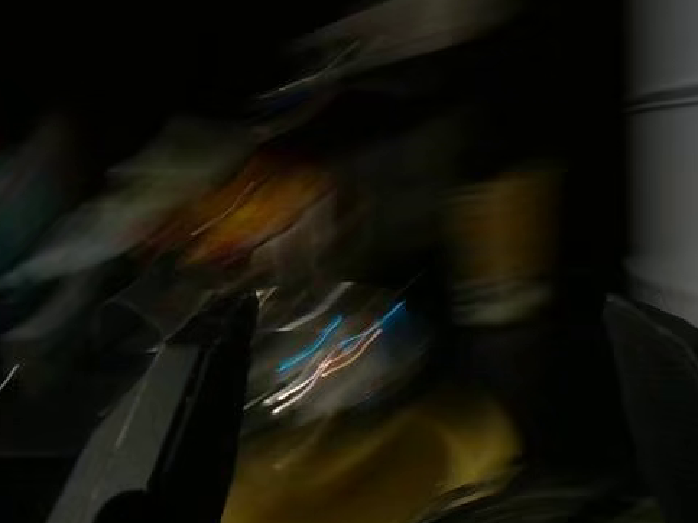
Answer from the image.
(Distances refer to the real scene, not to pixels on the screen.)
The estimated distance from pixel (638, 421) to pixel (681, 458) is 1.5 cm.
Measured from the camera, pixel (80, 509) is 6.8 cm away.
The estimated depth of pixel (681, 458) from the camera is 8.3 cm.
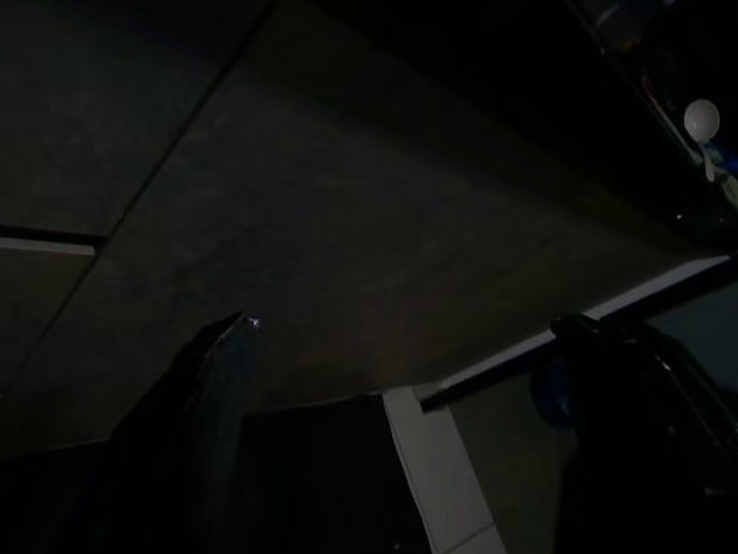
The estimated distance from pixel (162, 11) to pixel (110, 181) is 10.1 cm.
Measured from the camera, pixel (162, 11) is 17.9 cm away.
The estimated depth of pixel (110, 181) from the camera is 24.9 cm.
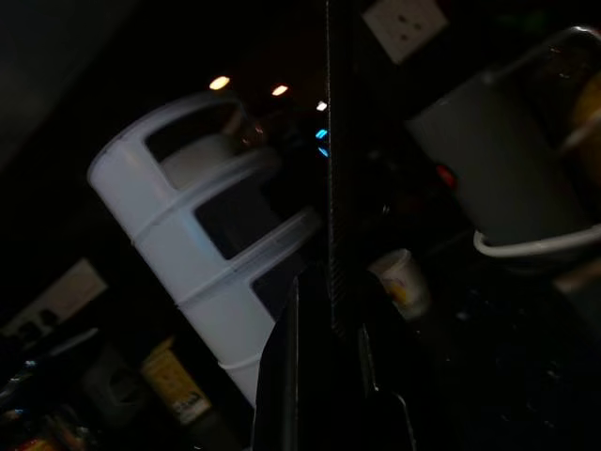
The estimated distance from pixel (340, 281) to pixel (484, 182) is 43.3 cm.
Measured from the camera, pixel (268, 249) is 45.8 cm away.
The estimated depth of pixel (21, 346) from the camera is 86.3 cm.
